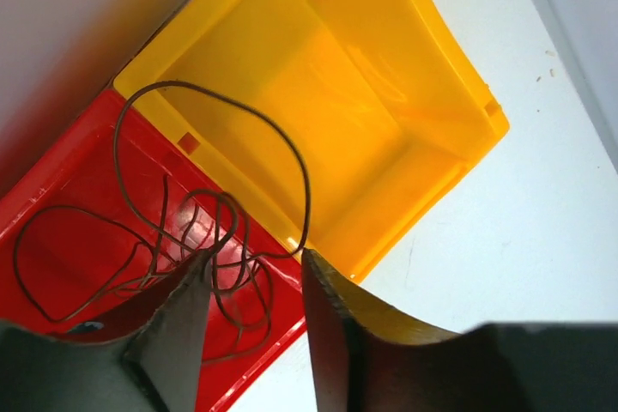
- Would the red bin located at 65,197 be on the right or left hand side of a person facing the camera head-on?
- right
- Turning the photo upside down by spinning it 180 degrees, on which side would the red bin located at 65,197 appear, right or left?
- right
